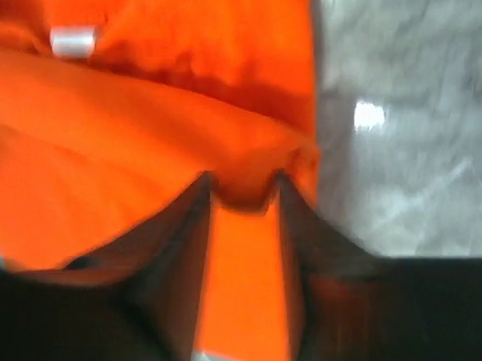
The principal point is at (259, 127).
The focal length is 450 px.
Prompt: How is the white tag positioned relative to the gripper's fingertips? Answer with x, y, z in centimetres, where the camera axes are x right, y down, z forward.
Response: [-8.6, -6.0, 6.5]

